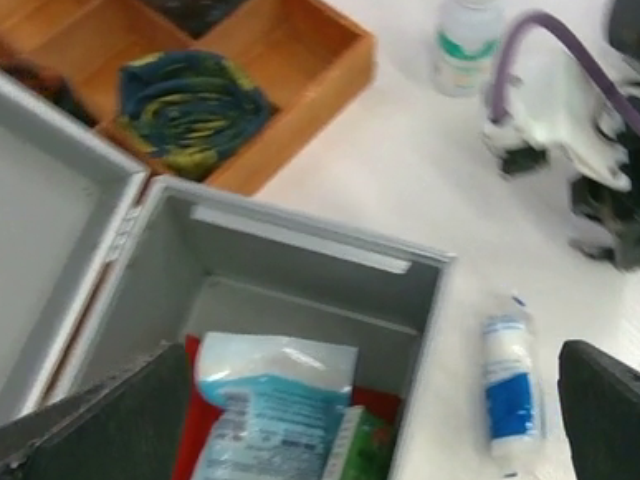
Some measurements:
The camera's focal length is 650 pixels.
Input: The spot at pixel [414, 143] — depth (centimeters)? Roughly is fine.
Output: About 48 centimeters.
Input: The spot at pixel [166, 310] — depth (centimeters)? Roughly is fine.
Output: About 38 centimeters.
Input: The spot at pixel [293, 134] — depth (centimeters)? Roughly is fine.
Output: About 46 centimeters.
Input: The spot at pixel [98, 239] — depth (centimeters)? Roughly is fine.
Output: About 32 centimeters.
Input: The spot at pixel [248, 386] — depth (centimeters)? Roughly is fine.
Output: About 34 centimeters.
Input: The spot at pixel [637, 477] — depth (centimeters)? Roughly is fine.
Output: About 10 centimeters.
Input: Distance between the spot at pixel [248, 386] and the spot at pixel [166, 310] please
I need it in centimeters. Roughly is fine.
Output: About 7 centimeters.
